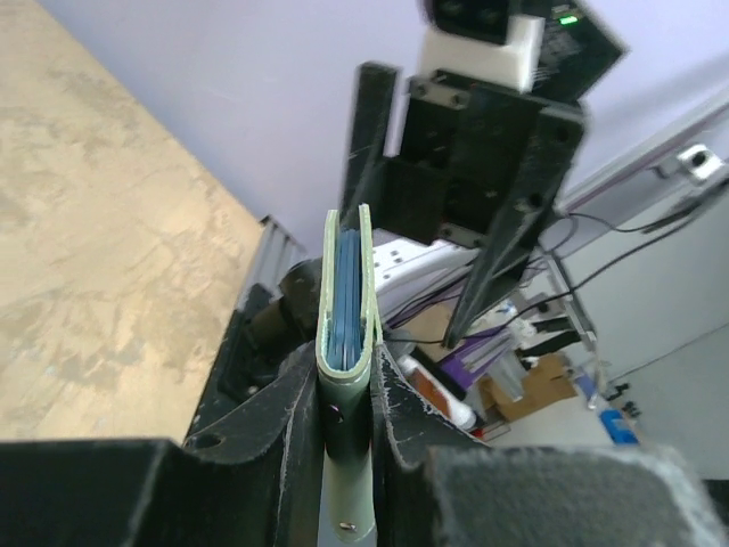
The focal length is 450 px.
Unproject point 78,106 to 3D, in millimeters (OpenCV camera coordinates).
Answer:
(-354, -205, 528)

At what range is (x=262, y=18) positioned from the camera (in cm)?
61.7

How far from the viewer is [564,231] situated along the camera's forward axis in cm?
79.6

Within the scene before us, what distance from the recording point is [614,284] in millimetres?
2573

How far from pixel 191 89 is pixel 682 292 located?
114.91 inches

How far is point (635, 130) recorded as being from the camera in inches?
27.88

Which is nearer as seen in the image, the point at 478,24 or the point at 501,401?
the point at 478,24

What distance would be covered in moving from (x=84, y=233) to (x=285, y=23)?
40.2cm

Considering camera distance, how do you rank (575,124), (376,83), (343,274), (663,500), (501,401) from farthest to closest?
(501,401)
(376,83)
(575,124)
(343,274)
(663,500)

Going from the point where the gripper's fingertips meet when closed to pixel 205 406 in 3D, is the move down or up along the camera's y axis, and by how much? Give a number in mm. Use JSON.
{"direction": "down", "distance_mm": 102}

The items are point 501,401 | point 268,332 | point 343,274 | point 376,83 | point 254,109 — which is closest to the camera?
point 343,274

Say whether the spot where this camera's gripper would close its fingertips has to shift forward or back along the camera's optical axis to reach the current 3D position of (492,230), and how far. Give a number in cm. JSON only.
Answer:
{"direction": "forward", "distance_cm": 6.6}

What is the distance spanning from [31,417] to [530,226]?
34.9 cm

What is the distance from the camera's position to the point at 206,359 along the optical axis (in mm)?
474

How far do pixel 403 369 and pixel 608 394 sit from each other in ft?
8.795

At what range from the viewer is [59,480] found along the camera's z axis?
0.031 meters

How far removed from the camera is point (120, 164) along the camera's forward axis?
0.533 metres

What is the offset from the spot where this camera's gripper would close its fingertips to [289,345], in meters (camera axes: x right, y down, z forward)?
(-0.088, 0.056, 0.372)

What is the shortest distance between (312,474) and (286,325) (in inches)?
16.62

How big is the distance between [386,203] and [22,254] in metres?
0.314

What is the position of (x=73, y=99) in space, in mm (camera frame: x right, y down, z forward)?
(-359, -213, 527)

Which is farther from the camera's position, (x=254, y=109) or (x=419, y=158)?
(x=254, y=109)

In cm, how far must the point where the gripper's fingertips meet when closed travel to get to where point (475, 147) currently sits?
14.2

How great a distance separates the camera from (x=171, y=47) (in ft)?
2.060

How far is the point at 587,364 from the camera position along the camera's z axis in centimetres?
302.2

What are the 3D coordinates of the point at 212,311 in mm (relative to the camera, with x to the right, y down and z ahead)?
(-189, 41, 525)
